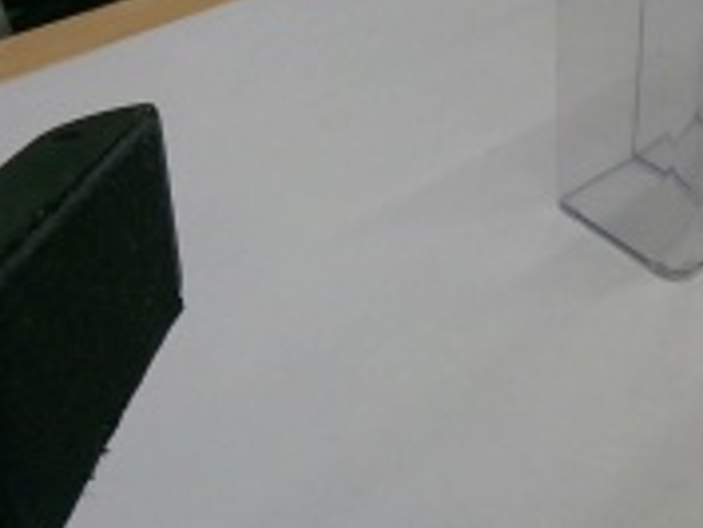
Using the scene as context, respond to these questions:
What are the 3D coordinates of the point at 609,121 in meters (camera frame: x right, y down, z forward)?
(0.081, -0.045, 0.260)

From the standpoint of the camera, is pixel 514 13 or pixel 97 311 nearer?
pixel 97 311

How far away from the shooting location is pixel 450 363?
263 millimetres

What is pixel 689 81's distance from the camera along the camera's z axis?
225 millimetres

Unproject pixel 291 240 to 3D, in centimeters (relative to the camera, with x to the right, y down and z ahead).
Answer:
(-2.1, -0.9, 31.8)

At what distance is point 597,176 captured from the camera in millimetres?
280

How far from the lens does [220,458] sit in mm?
251

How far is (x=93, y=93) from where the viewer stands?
0.426m

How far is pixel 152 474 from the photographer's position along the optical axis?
0.821 feet

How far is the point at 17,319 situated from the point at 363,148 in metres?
0.288

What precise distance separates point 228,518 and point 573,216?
155 millimetres

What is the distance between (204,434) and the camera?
0.258m

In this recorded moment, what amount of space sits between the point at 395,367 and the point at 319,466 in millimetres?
39

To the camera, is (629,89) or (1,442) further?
(629,89)

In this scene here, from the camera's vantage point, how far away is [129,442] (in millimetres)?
261

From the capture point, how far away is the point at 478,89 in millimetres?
380

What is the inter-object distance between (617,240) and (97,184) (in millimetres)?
233

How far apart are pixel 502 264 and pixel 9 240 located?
23.0 cm

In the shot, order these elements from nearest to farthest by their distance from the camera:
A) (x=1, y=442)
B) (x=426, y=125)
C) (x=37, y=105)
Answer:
(x=1, y=442)
(x=426, y=125)
(x=37, y=105)

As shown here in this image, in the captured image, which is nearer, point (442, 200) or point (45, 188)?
point (45, 188)

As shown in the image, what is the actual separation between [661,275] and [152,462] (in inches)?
6.52

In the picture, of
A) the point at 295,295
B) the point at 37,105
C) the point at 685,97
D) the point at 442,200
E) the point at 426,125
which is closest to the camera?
the point at 685,97

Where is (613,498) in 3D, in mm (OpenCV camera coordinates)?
(68, 60, 220)
